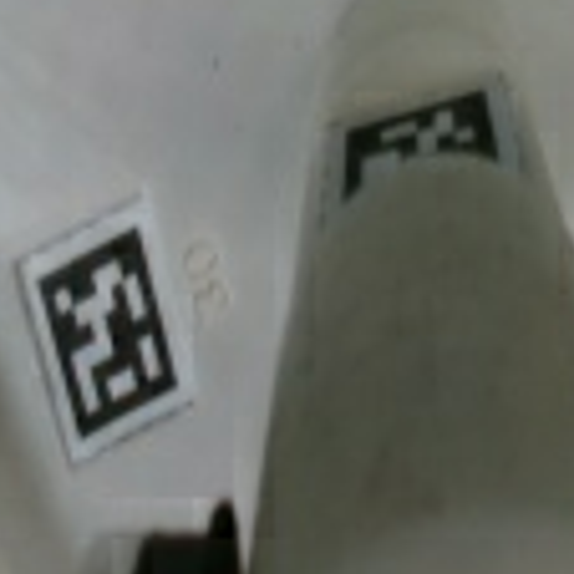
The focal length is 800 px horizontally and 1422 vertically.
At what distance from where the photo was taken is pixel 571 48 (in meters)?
0.135

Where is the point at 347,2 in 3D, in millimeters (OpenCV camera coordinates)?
(10, -28, 138)

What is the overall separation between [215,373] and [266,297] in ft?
0.044

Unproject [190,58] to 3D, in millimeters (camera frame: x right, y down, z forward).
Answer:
(-17, -23, 143)

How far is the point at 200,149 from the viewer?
147 millimetres

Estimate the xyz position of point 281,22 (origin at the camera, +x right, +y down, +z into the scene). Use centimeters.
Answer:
(-0.1, -2.6, 14.0)

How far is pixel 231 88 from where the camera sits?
14.4 centimetres

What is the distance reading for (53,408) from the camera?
0.161m

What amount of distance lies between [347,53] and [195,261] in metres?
0.038

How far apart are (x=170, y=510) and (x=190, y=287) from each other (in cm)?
2.8

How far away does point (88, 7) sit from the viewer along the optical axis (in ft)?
0.467

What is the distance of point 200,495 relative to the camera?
0.164m

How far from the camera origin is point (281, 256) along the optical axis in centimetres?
15.1

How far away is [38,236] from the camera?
15.3cm

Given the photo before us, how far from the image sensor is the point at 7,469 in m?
0.163

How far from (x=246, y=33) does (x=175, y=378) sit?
41mm

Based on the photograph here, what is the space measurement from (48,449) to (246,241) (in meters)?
0.045
